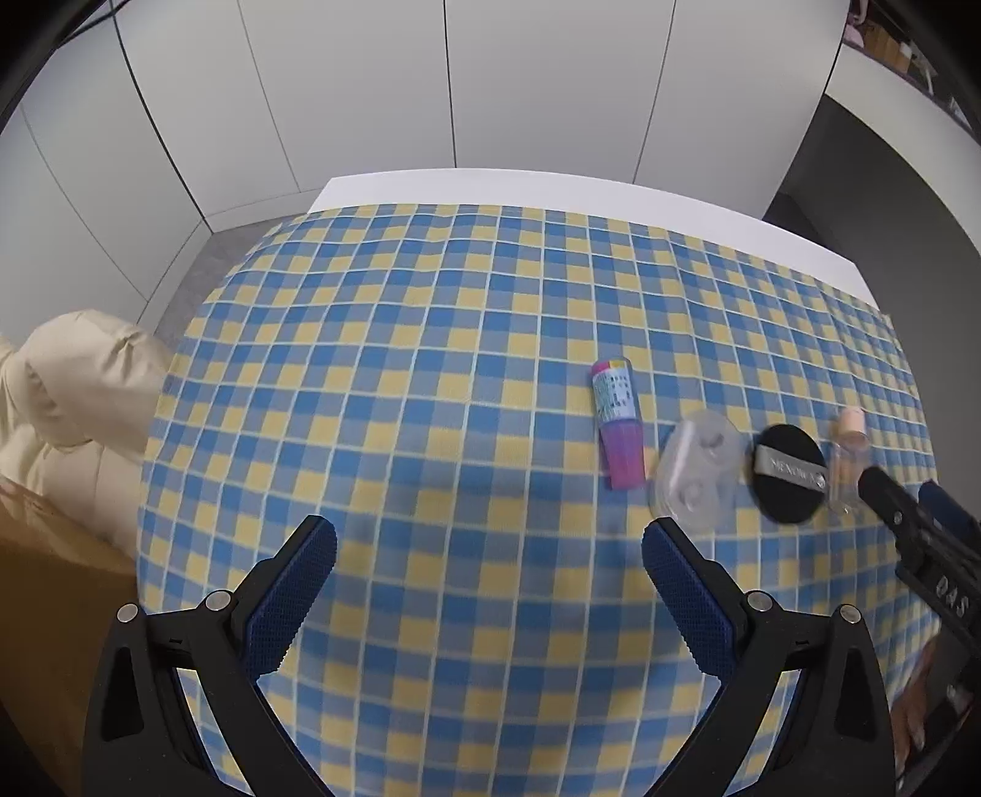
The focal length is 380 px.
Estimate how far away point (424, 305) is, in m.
0.19
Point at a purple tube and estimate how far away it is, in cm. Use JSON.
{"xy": [617, 417], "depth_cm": 15.2}
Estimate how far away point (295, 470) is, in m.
0.15
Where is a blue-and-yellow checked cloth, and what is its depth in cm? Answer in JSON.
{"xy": [430, 381], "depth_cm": 17.1}
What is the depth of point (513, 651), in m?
0.12
